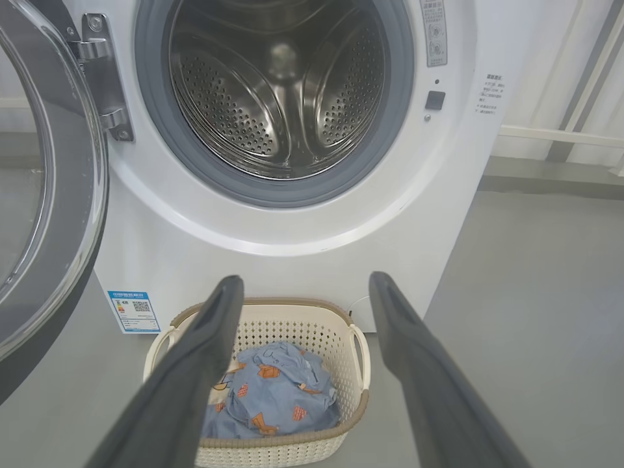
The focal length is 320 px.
<question>From this vantage point, how far off is the surface at (173, 88) in centimeters? Just the number.</question>
<answer>37.6</answer>
<question>From this vantage point, how far off is the metal hinge at (103, 77) in centimeters? Just the number.</question>
<answer>33.7</answer>
<question>From this vantage point, how far off is the surface at (608, 429) in centimeters? Just the number.</question>
<answer>50.9</answer>
<question>From this vantage point, how far off is the surface at (561, 175) in centimeters? Just the number.</question>
<answer>132.7</answer>
